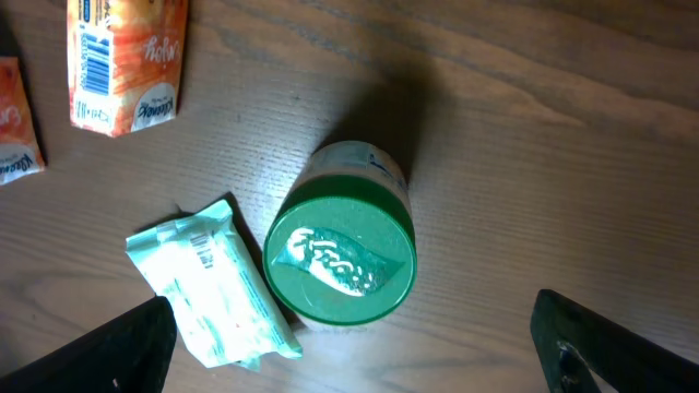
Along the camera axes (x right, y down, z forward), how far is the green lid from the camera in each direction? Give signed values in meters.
(-0.002, 0.028, 0.149)
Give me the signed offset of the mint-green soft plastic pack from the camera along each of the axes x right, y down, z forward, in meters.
(-0.106, 0.040, 0.237)
